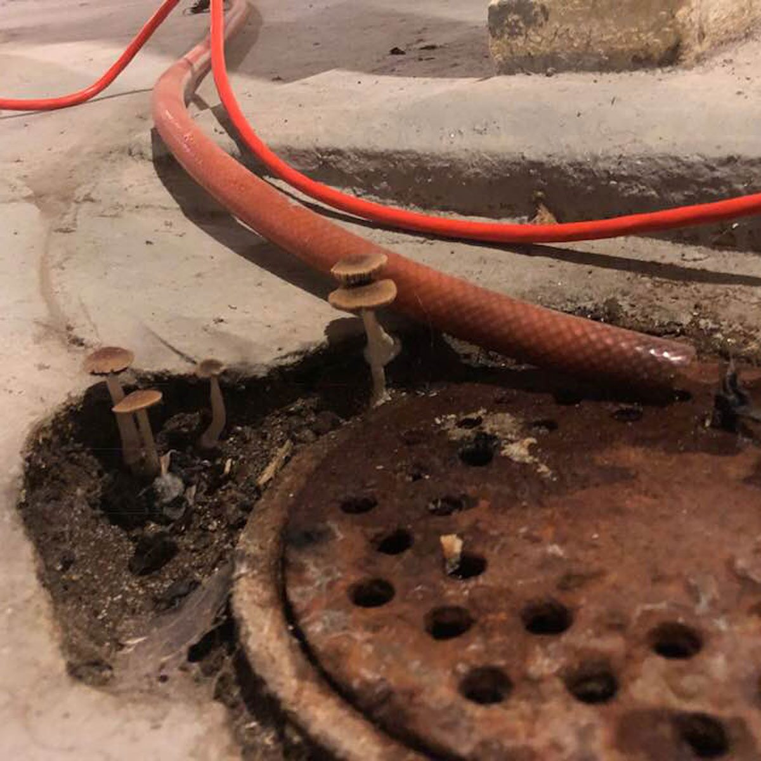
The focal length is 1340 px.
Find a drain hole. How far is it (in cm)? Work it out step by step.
Pixel: (486, 685)
Opposite edges: (460, 686), (512, 684)
Size in pixels = sqrt((512 - 460)**2 + (686 - 684)**2) = 52 px
Actual size ~ 2.0 cm
Distance from the camera = focal length * actual size / size in pixels = 1340 * 2.0 / 52 = 51.5 cm
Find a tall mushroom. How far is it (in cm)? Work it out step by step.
Pixel: (366, 305)
Opposite edges: (355, 257), (385, 399)
Size in pixels = sqrt((385 - 355)**2 + (399 - 257)**2) = 145 px
Actual size ~ 6.9 cm
Distance from the camera = focal length * actual size / size in pixels = 1340 * 6.9 / 145 = 63.8 cm
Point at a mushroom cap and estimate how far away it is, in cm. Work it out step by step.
Pixel: (364, 296)
Opposite edges: (330, 302), (396, 290)
Size in pixels = sqrt((396 - 330)**2 + (302 - 290)**2) = 67 px
Actual size ~ 3.2 cm
Distance from the camera = focal length * actual size / size in pixels = 1340 * 3.2 / 67 = 64.0 cm
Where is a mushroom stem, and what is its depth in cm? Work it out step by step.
Pixel: (377, 354)
Opposite edges: (372, 309), (382, 403)
Size in pixels = sqrt((382 - 372)**2 + (403 - 309)**2) = 95 px
Actual size ~ 4.6 cm
Distance from the camera = focal length * actual size / size in pixels = 1340 * 4.6 / 95 = 64.9 cm
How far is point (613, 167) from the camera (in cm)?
75.5
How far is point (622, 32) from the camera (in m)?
0.836
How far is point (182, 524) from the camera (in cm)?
64.0
